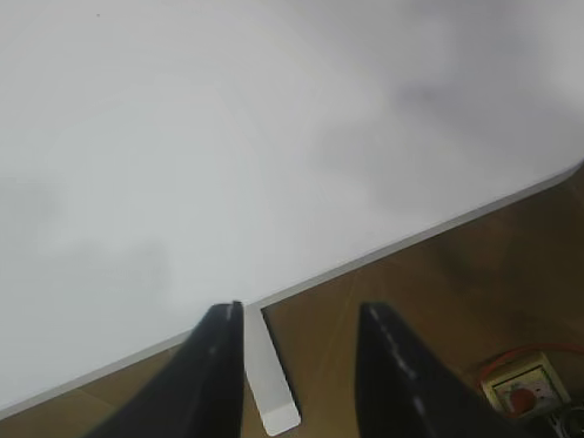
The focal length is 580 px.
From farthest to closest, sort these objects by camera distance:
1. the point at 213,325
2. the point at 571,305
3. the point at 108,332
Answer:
the point at 571,305 > the point at 108,332 > the point at 213,325

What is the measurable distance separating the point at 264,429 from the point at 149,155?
0.72m

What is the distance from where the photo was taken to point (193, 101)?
0.38m

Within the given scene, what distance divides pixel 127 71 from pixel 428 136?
20.7 cm

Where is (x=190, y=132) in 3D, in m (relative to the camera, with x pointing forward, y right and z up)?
(0.368, -0.065, 0.056)

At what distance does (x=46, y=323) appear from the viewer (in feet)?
1.10

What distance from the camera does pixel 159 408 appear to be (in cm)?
8.0

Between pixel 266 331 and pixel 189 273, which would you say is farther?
pixel 266 331

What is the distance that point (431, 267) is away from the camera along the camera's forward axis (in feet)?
3.43

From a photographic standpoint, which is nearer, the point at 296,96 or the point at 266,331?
the point at 296,96

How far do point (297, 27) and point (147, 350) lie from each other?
0.748 ft

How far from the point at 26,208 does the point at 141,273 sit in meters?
0.09

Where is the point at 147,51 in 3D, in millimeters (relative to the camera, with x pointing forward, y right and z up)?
(397, -100, 117)

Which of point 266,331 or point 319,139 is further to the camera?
point 266,331

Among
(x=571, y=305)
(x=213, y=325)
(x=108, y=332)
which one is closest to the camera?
(x=213, y=325)

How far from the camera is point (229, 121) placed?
0.37 meters

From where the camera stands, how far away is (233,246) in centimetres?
33.6

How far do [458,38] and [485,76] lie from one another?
3.3 cm

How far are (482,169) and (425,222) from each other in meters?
0.05

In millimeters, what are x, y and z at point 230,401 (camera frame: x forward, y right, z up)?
(103, -11, -32)

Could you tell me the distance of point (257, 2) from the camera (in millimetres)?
398

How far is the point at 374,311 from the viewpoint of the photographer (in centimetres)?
11.2

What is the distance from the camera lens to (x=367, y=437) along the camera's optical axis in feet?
0.36
